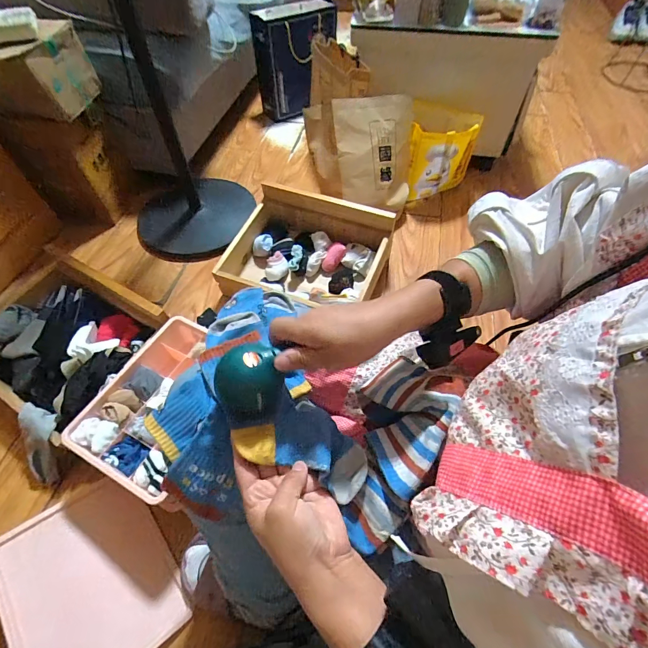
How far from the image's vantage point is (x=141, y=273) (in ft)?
3.57

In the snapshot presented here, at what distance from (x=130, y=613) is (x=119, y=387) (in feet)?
1.23

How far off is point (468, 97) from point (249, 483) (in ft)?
4.43

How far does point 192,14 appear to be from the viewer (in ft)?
3.35

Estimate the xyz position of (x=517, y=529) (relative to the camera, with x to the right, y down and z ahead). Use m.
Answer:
(0.110, 0.116, 0.203)

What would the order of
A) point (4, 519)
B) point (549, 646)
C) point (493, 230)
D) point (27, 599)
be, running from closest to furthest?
1. point (549, 646)
2. point (493, 230)
3. point (27, 599)
4. point (4, 519)

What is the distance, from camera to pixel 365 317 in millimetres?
338

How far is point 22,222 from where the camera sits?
1039 mm

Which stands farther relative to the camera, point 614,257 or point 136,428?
point 136,428

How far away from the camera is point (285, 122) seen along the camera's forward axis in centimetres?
158.7

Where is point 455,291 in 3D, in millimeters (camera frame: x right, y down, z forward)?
(134, -33, 364)

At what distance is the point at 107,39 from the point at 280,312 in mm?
1072

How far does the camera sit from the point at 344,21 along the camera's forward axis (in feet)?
7.49

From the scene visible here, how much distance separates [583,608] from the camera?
174 mm

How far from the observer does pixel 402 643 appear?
0.841ft

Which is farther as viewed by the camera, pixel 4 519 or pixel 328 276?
pixel 328 276

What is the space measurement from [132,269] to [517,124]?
1.37m

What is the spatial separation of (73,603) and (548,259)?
83.5 cm

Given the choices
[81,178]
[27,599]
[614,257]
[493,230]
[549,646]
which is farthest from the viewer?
[81,178]

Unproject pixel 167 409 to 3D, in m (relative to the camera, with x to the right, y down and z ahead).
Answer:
(-0.172, 0.094, 0.391)

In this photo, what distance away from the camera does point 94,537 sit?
0.65 metres

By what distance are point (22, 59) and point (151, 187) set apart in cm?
38.1

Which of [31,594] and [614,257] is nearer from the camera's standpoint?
[614,257]
